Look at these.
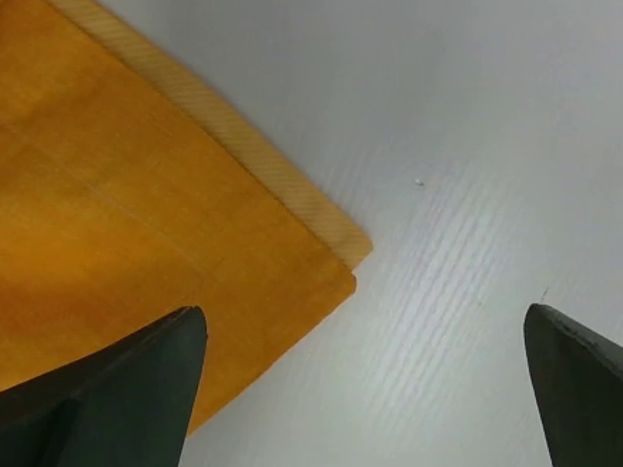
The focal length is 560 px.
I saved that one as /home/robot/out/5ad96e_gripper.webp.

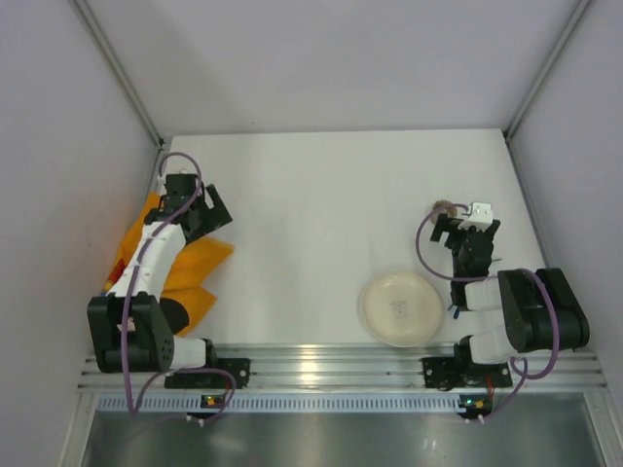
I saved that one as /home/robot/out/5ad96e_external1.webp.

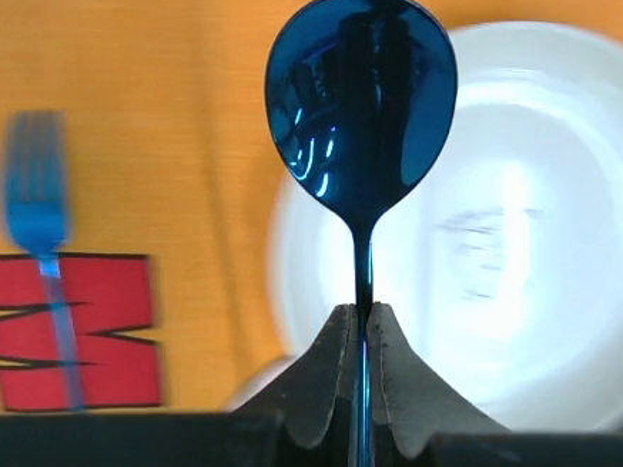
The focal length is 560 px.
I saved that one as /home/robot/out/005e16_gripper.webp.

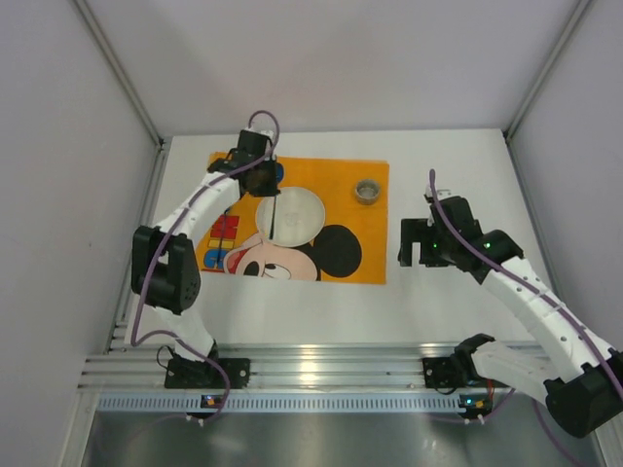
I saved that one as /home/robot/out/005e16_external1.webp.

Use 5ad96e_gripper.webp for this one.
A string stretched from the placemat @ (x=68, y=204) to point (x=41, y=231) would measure 1.5 centimetres.
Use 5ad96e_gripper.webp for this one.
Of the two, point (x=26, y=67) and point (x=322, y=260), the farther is point (x=322, y=260).
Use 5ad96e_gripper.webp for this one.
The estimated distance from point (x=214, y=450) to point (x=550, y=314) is 18.9 centimetres.
